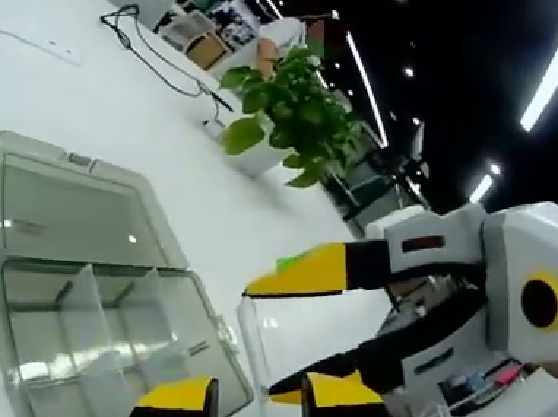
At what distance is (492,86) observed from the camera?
2.776 meters

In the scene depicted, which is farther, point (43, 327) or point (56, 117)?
point (56, 117)

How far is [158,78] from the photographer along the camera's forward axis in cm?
63.1

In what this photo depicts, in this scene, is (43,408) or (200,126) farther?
(200,126)

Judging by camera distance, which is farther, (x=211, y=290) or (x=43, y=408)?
(x=211, y=290)

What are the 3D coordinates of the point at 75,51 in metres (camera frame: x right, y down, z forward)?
(-0.320, -0.268, 0.372)

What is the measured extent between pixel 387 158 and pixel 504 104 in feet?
6.979

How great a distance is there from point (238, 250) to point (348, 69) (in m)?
5.306

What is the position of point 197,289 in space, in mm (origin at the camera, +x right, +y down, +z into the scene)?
(-65, 64, 234)

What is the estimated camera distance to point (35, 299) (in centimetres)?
13.9

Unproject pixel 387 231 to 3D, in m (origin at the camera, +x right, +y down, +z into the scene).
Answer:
(0.050, 0.010, 0.136)

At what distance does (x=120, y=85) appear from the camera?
1.455 feet

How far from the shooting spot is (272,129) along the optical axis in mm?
633

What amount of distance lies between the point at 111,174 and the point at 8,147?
0.106 m

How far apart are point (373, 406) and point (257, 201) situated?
59.4 centimetres

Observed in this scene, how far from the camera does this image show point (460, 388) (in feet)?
7.460

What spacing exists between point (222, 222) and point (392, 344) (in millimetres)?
351

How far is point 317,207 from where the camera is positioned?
1309mm

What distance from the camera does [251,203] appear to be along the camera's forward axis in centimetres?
62.1

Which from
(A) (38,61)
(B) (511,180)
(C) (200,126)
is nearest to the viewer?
(A) (38,61)

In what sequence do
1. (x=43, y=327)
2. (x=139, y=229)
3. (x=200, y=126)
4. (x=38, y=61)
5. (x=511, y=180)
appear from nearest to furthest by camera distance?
(x=43, y=327), (x=139, y=229), (x=38, y=61), (x=200, y=126), (x=511, y=180)

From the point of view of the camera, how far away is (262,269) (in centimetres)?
47.0

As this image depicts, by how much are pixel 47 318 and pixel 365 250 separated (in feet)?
0.623
